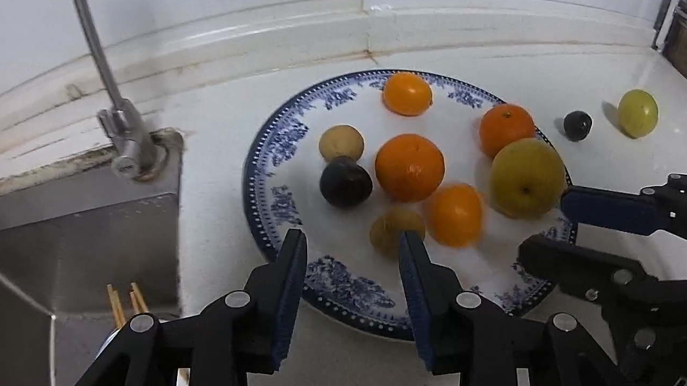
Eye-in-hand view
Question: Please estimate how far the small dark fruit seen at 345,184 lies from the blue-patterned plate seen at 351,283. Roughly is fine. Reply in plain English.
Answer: distance from the small dark fruit seen at 345,184 to the blue-patterned plate seen at 351,283 is roughly 55 millimeters

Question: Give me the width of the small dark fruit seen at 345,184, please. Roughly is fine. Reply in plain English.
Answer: The real width of the small dark fruit seen at 345,184 is roughly 29 millimeters.

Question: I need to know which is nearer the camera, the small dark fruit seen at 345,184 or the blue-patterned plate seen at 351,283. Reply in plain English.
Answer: In the comparison between the small dark fruit seen at 345,184 and the blue-patterned plate seen at 351,283, the closer to the camera is the blue-patterned plate.

